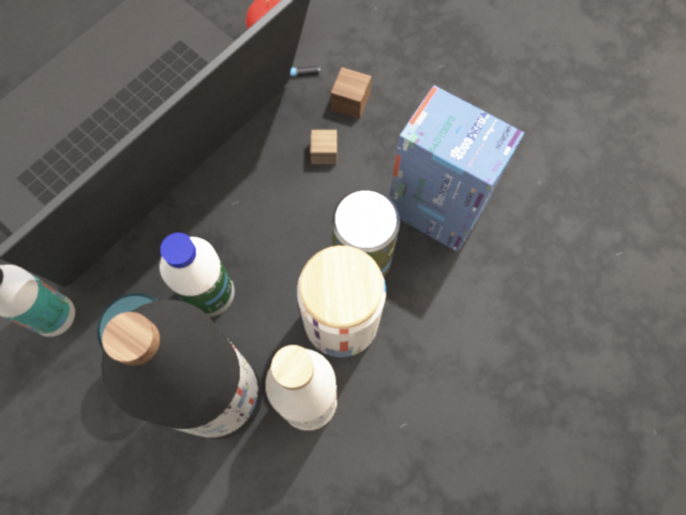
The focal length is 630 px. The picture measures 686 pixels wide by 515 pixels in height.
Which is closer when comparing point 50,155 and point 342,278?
point 342,278

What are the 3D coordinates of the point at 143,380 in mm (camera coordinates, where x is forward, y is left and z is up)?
(406, 129, -79)

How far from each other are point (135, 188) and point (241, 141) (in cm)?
18.3

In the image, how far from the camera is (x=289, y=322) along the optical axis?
70.0 centimetres

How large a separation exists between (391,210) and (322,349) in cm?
16.8

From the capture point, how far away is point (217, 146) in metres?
0.76

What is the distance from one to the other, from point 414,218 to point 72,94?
17.67 inches

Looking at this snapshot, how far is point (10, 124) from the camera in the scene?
0.77m

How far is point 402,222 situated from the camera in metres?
0.74

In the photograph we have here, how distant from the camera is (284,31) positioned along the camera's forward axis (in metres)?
0.62

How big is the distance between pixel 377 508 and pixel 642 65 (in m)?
0.63

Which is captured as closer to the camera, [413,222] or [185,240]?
[185,240]

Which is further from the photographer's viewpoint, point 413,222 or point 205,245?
point 413,222

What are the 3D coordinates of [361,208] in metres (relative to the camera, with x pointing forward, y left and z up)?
(0.612, -0.018, 0.047)

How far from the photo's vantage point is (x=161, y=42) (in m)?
0.81

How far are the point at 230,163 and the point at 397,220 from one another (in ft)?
0.84

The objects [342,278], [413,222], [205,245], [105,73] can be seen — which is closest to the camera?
[342,278]

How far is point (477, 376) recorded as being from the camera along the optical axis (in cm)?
68.1

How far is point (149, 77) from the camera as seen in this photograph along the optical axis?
2.584ft

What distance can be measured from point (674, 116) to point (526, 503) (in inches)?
19.82

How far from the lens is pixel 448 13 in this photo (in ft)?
2.74

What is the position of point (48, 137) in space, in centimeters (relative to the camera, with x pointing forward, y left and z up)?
(76.1, 35.5, 14.4)

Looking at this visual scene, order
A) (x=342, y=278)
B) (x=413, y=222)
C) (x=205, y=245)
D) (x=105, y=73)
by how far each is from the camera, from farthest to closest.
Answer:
(x=105, y=73) → (x=413, y=222) → (x=205, y=245) → (x=342, y=278)
